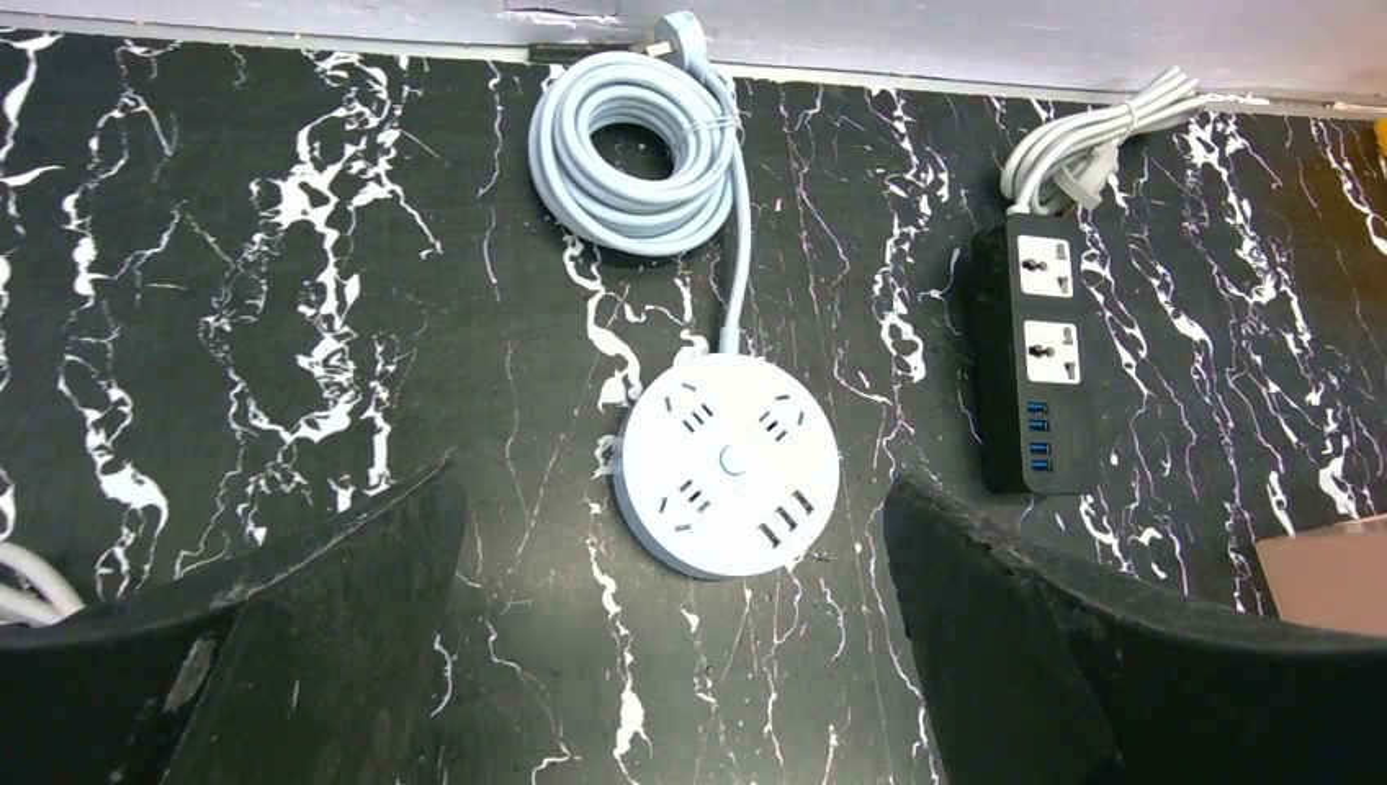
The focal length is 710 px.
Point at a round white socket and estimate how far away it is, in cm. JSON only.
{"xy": [725, 478], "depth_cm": 33.4}
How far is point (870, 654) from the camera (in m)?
0.36
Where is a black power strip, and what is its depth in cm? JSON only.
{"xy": [1032, 306], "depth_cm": 38.8}
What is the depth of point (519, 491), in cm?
33.9
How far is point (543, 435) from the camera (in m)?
0.35
